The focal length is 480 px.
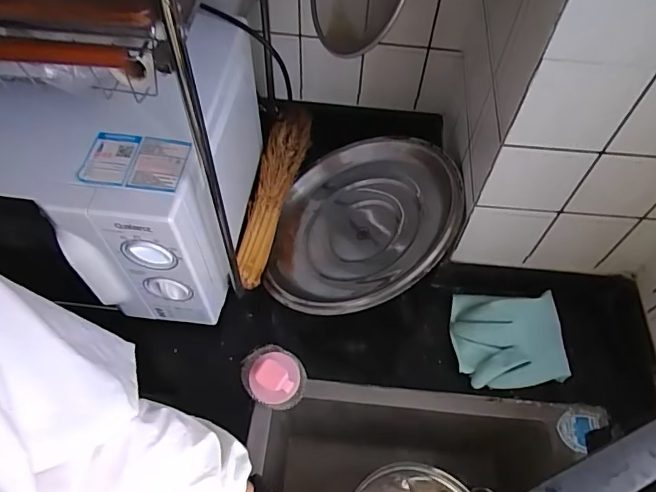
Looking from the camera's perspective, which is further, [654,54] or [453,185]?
[453,185]

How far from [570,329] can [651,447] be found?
0.367 metres

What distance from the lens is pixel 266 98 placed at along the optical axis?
0.825 metres

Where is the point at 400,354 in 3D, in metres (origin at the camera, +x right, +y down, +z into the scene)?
(0.100, 0.150, 0.666)

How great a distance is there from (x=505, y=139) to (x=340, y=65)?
40.0 cm

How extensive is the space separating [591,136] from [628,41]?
101 millimetres

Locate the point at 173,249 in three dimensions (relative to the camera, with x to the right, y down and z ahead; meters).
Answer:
(-0.155, 0.003, 0.488)

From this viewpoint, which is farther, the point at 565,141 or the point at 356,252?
the point at 356,252

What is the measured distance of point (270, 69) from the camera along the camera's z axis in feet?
2.668

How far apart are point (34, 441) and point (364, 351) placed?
439 mm

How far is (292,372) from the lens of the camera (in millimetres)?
608

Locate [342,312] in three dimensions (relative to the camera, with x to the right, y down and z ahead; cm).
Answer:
(1.9, 8.2, 59.8)

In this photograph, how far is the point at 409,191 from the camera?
0.709 m

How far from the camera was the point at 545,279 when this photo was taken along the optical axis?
0.685 m

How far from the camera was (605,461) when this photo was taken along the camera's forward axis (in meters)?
0.306

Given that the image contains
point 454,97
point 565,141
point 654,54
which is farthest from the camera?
point 454,97

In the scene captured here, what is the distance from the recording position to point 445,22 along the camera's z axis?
0.706m

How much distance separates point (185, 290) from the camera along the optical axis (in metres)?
0.569

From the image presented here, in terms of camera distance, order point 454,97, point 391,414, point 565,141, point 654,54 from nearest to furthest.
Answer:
point 654,54 < point 565,141 < point 391,414 < point 454,97

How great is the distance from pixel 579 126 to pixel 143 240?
44.1 cm

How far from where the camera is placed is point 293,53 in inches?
30.77

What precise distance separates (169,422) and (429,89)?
0.657m

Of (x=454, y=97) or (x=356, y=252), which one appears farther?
(x=454, y=97)
